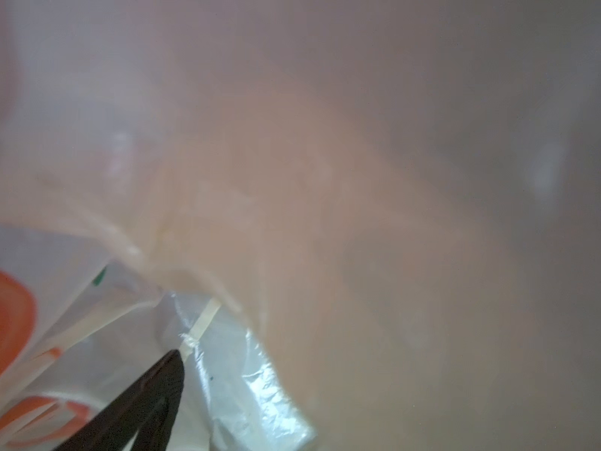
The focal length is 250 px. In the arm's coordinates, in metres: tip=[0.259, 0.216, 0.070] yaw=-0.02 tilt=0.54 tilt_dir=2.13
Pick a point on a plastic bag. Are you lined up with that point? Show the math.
Plastic bag: at (332, 163)
Going straight down, the gripper lands at: (330, 307)
Gap right in the picture ≈ 0.001 m
Gap up in the picture ≈ 0.079 m
Picture right, in the arm's axes = (cos(yaw), sin(yaw)) = (cos(-0.02), sin(-0.02)) = (1.000, -0.020)
Picture up, in the arm's axes = (-sin(yaw), cos(yaw)) = (0.020, 1.000)
Move = gap right · picture right + gap up · picture up = 0.001 · (1.000, -0.020) + 0.079 · (0.020, 1.000) = (0.003, 0.079) m
Goal = tip + move = (0.259, 0.216) + (0.003, 0.079) = (0.262, 0.295) m
Distance to move = √(0.003² + 0.079²) = 0.079 m
Lined up (within 0.02 m)? 0.079 ≥ 0.02, so no
